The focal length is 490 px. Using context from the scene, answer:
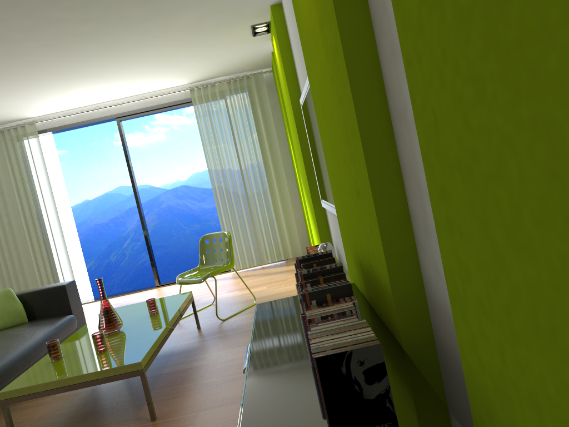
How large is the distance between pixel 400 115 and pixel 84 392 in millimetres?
3081

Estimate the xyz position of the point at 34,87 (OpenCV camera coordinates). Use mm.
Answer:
(-2630, -1328, 5177)

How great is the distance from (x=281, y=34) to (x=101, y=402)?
3.21 metres

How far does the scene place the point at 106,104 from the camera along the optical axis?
674cm

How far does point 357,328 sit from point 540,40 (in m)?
0.88

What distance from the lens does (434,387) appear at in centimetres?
155

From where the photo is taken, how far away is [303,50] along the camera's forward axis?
248 centimetres

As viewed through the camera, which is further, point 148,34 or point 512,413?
point 148,34

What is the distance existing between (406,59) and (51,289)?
450 cm

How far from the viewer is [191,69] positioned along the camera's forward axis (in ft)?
19.3

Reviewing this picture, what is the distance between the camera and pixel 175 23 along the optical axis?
4.21 meters

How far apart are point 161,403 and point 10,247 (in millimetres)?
4868

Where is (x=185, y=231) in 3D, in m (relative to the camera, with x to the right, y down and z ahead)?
(-2.62, 0.48, 13.07)

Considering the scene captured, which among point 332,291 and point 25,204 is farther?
point 25,204

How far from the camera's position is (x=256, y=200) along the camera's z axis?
6760mm

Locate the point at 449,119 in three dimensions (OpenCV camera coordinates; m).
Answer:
(0.25, -0.14, 0.75)

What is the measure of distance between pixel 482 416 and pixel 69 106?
21.6 feet

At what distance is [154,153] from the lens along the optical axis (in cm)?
1286

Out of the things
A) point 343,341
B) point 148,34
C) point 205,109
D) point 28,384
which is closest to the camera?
point 343,341

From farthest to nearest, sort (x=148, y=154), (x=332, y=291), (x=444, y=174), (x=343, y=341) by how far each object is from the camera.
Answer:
(x=148, y=154) → (x=332, y=291) → (x=343, y=341) → (x=444, y=174)

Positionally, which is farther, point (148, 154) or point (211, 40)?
point (148, 154)

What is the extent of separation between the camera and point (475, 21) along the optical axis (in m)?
0.60

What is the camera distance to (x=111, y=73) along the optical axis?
17.3 ft
